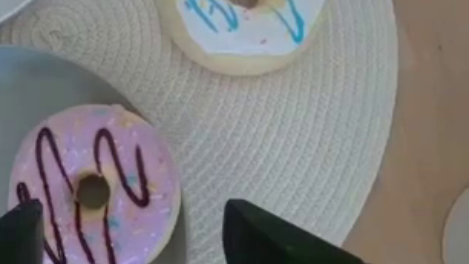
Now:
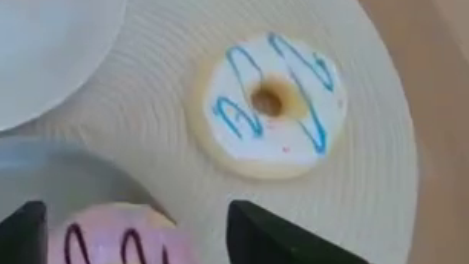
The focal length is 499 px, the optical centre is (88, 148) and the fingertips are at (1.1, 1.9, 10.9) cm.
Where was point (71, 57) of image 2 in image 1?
out of view
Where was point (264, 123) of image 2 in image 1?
[239, 15]
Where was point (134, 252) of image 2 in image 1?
[107, 152]
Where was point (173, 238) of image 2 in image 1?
[147, 136]
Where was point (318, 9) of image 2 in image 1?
out of view
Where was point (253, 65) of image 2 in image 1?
out of view
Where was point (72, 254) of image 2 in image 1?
[45, 159]
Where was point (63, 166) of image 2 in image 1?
[33, 73]
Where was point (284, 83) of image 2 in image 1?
out of view
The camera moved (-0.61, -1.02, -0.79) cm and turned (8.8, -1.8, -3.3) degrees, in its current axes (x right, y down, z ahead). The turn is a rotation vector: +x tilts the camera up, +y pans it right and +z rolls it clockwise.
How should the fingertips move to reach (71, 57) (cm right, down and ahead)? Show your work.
In image 1: out of view, so can't triangulate
Depth by eye ≈ 29.1 cm
Right of the camera = (x − centre x) × depth ÷ focal length = (71 − 88) × 29.1 ÷ 499 = -1.0 cm
Down from the camera = (y − centre y) × depth ÷ focal length = (57 − 148) × 29.1 ÷ 499 = -5.3 cm
Offset = (right, down, depth) − fingertips = (-1.0, -5.3, 29.1) − (1.1, 1.9, 10.9) = (-2.1, -7.2, 18.2) cm
If I closed now, would that point be between the fingertips? no
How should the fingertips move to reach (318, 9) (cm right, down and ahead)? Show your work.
In image 1: out of view, so can't triangulate
Depth by eye ≈ 29.3 cm
Right of the camera = (x − centre x) × depth ÷ focal length = (318 − 88) × 29.3 ÷ 499 = 13.5 cm
Down from the camera = (y − centre y) × depth ÷ focal length = (9 − 148) × 29.3 ÷ 499 = -8.2 cm
Offset = (right, down, depth) − fingertips = (13.5, -8.2, 29.3) − (1.1, 1.9, 10.9) = (12.4, -10.1, 18.4) cm
If I closed now, would that point be between the fingertips? no
